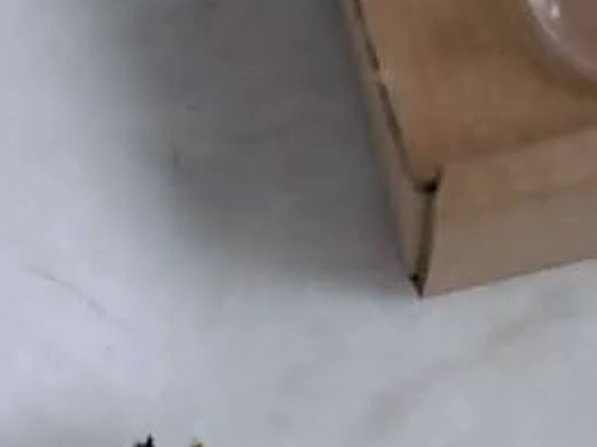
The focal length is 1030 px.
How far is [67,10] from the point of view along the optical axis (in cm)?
19.1

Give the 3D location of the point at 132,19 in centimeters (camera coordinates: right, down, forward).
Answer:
(-3.0, -3.7, 18.9)

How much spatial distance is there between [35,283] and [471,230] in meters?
0.077

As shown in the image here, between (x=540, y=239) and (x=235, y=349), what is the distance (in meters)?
0.051

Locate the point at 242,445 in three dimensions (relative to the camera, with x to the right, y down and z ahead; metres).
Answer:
(-0.009, 0.036, 0.164)

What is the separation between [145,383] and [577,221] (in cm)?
7.2

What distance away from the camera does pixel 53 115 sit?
18.5 centimetres

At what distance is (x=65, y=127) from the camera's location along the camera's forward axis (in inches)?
7.23

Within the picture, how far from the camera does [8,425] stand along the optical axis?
16.8 centimetres

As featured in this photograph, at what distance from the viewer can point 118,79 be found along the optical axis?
186mm

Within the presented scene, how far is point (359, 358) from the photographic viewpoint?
166 millimetres

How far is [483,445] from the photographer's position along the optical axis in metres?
0.160

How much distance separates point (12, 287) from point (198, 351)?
3.5cm

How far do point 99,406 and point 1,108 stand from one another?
2.29 inches

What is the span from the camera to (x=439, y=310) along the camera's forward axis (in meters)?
0.168

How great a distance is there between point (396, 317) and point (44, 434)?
61 millimetres

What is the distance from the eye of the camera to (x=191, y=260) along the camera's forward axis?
0.568 ft

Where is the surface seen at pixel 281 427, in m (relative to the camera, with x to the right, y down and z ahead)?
(-0.003, 0.033, 0.164)
